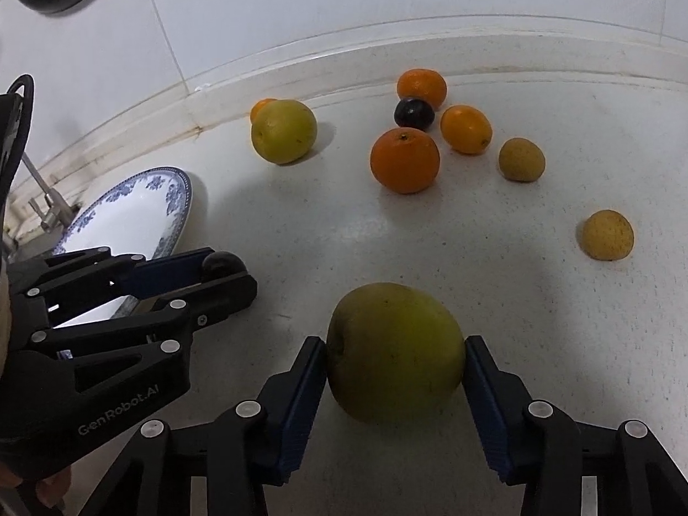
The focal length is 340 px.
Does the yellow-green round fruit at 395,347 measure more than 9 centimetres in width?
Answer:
No
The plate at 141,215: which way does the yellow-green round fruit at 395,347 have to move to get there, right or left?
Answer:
left
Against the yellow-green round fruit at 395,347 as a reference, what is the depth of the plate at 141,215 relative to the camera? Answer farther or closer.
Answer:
farther
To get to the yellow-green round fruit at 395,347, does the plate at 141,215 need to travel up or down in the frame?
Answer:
down
